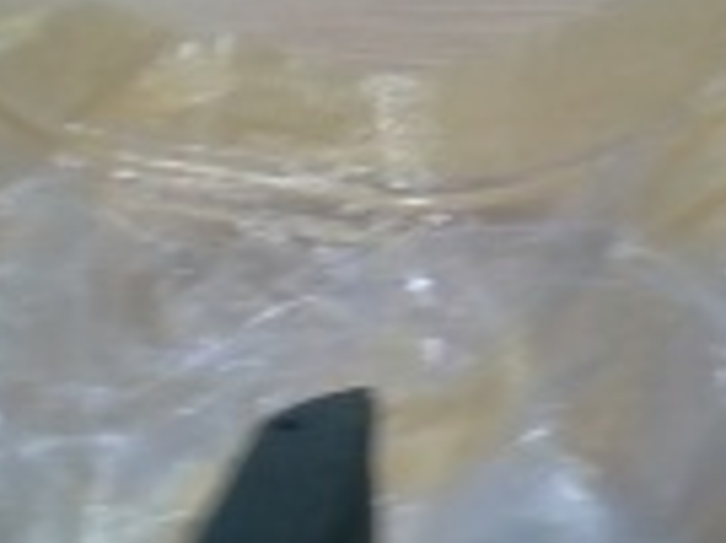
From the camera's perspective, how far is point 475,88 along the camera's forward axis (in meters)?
0.211

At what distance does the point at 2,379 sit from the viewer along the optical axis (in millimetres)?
185

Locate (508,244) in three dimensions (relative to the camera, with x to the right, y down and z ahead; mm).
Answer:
(23, -4, 183)

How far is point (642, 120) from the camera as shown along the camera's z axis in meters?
0.195

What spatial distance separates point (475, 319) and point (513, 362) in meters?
0.011

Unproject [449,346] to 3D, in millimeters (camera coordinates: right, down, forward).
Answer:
(13, 11, 170)

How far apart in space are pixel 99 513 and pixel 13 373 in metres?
0.031

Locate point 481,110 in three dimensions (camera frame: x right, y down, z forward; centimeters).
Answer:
(2.1, -2.8, 20.6)

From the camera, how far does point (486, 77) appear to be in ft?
0.698

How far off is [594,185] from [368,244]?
0.122 feet

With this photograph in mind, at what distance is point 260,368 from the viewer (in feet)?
0.579

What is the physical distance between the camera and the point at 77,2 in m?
0.253

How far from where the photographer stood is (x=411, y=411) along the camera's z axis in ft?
0.536

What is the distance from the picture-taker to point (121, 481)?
169 millimetres

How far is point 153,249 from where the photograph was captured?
19.7 centimetres

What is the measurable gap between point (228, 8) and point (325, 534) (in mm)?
186
